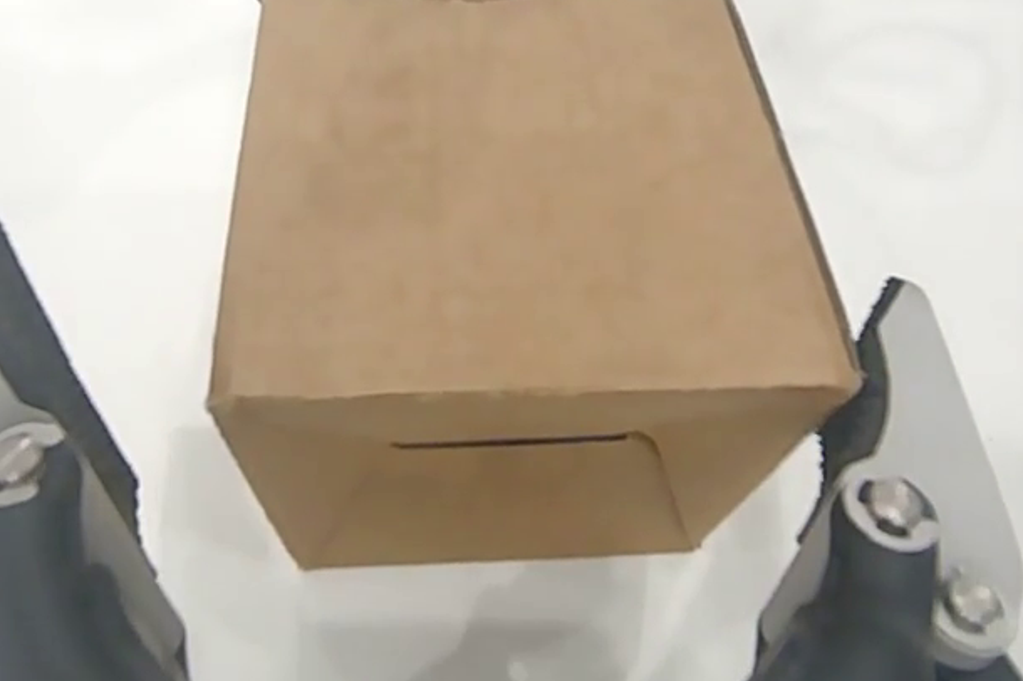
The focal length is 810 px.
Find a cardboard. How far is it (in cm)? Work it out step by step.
Location: (532, 304)
Edge pixels: (226, 247), (815, 238)
Size in pixels = √((815 - 226)² + (247 - 238)²) = 589 px
Real size ≈ 7.3 cm
Depth = focal length × real size / size in pixels = 810 × 7.3 / 589 = 10.0 cm
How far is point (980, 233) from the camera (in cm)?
21.3
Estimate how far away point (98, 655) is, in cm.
6.7
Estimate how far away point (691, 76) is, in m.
0.11
